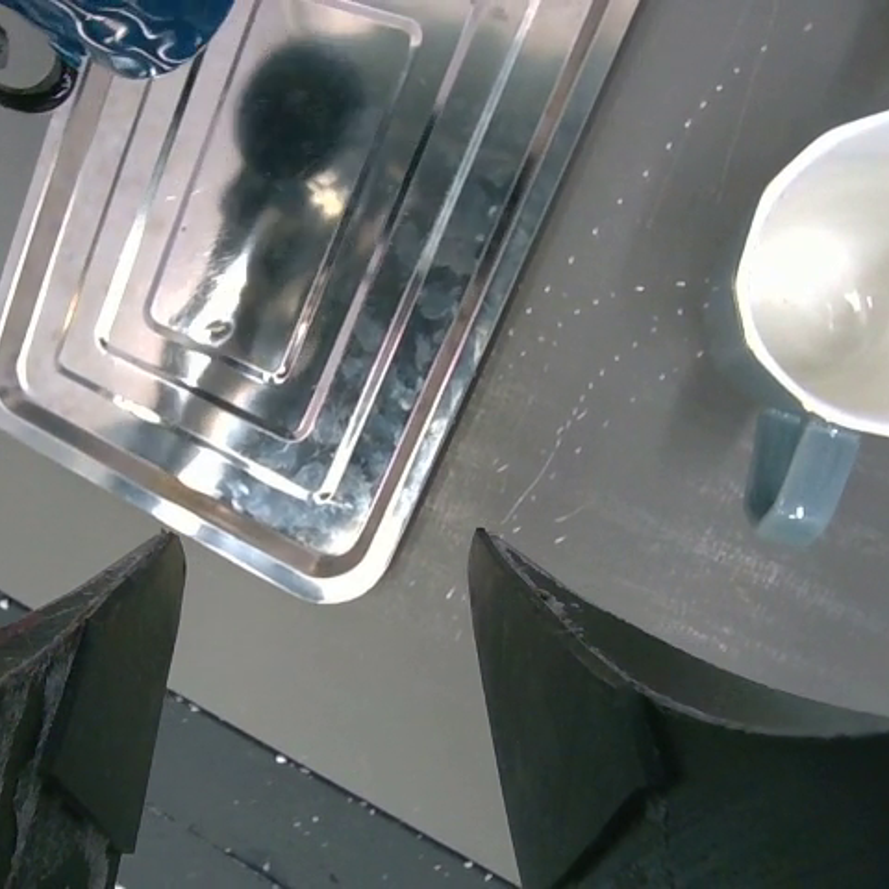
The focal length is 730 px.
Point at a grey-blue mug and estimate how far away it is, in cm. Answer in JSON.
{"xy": [823, 328], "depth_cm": 28.0}
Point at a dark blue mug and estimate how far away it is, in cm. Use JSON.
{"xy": [141, 37], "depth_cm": 25.5}
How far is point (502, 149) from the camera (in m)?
0.316
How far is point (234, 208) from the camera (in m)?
0.359
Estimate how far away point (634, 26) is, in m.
0.296
